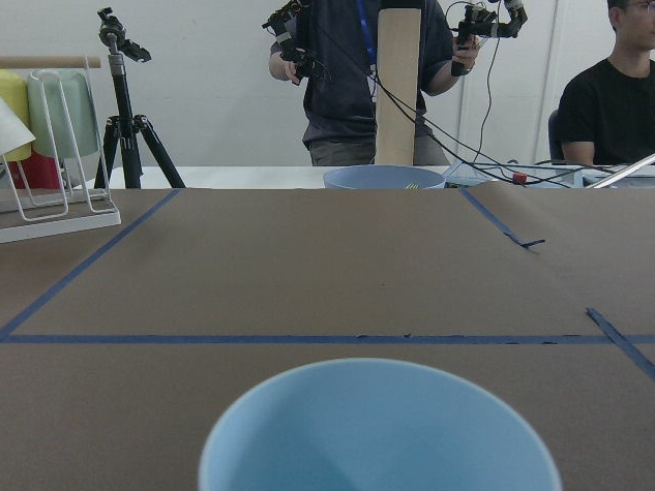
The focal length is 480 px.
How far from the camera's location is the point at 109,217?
0.527 m

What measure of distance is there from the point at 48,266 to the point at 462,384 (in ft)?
1.306

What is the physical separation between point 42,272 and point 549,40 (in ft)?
8.497

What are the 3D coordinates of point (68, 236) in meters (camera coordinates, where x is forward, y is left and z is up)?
(0.498, 0.268, 0.010)

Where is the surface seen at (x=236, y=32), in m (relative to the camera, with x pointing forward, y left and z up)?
(2.320, 0.437, 1.025)

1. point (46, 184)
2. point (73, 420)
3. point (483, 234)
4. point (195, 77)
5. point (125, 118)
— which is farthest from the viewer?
point (195, 77)

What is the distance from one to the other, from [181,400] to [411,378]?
0.146 m

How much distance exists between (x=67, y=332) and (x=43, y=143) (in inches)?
11.72

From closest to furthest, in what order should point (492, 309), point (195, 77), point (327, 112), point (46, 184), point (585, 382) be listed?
point (585, 382) → point (492, 309) → point (46, 184) → point (327, 112) → point (195, 77)

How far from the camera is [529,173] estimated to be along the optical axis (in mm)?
1107

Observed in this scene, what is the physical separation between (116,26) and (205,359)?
68.0cm

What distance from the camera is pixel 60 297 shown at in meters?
0.369

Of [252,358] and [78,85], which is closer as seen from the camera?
[252,358]

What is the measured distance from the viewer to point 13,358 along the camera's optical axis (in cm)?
29.2

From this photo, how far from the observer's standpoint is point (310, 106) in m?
1.649

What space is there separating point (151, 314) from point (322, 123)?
4.449ft

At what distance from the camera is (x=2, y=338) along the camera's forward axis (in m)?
0.312

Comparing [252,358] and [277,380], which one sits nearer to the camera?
[277,380]

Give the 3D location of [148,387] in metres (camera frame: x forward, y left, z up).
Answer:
(0.266, 0.099, -0.078)

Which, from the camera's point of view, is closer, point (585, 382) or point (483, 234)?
point (585, 382)

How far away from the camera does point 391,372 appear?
0.162 metres

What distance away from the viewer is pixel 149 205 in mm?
607

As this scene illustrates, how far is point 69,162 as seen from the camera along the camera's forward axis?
22.68 inches
